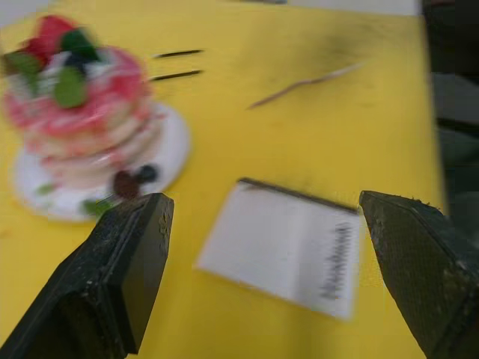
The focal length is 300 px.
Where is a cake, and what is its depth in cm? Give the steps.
Pixel: (78, 102)
Edges: (37, 31), (121, 170)
Span in pixels = sqrt((121 - 37)^2 + (170 - 31)^2) = 162 px
Real span ≈ 9.0 cm
Depth = focal length * real span / span in pixels = 300 * 9.0 / 162 = 16.7 cm
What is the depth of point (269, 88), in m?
0.284
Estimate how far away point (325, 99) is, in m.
0.271
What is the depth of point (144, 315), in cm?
7.2
